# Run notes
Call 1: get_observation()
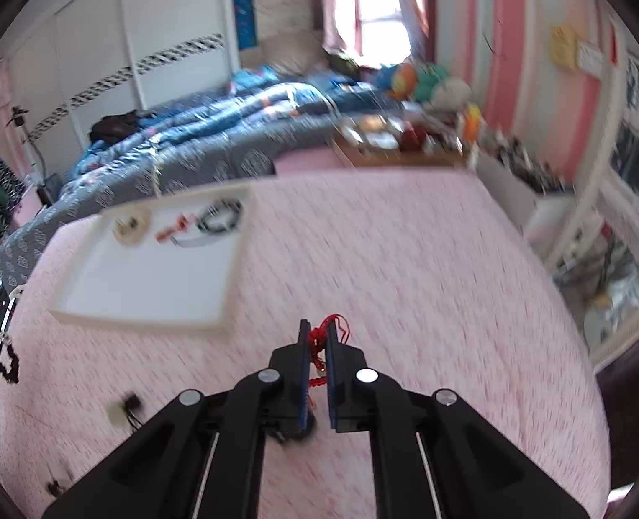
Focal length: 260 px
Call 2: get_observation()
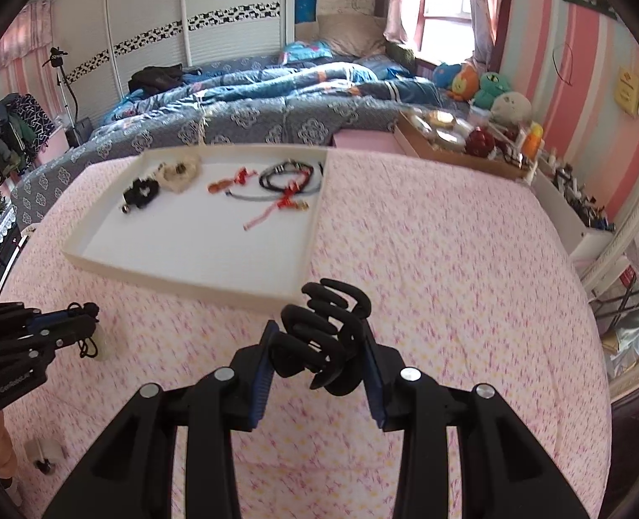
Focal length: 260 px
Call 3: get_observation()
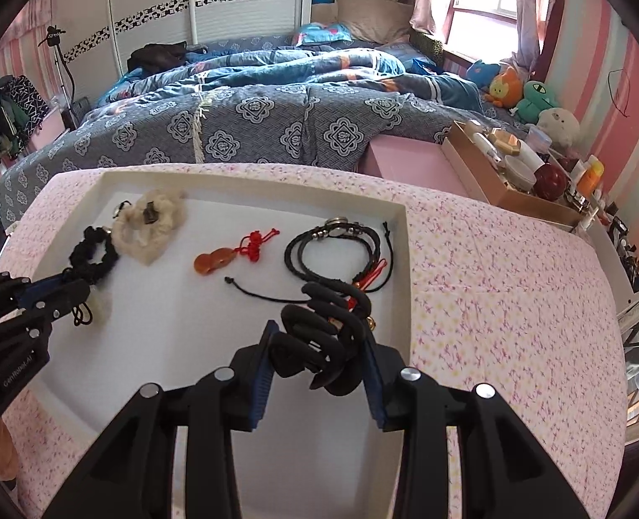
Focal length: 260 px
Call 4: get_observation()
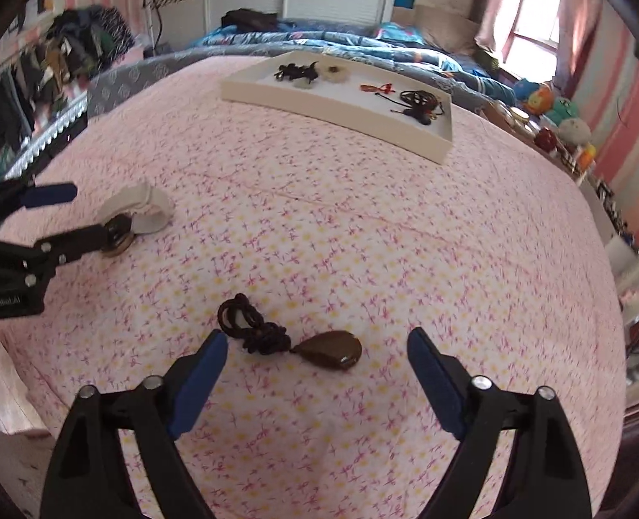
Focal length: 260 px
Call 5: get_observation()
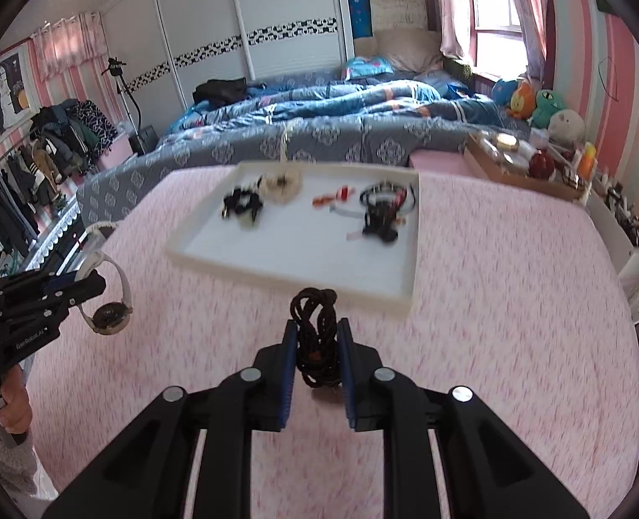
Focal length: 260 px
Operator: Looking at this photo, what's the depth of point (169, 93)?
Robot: 2.224 metres
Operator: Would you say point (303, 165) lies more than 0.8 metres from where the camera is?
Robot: no
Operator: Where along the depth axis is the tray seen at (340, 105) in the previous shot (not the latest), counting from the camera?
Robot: 0.268 metres
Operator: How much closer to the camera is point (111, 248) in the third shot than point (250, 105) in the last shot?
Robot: 1.235 metres
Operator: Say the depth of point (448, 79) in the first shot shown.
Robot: 0.756 metres
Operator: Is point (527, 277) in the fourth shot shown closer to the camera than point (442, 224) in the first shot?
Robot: yes
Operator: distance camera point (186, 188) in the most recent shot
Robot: 0.499 metres
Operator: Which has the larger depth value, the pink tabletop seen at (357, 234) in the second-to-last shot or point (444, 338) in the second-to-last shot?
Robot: the pink tabletop seen at (357, 234) in the second-to-last shot
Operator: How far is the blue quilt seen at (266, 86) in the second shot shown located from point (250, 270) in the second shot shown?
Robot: 1.184 metres
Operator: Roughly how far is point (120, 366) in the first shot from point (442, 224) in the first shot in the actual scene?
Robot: 0.466 metres
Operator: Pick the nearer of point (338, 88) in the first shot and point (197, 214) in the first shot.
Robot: point (197, 214) in the first shot
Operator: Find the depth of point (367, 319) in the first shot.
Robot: 0.255 metres
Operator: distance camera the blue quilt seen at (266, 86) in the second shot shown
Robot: 1.043 metres
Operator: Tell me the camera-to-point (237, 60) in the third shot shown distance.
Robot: 0.951 metres
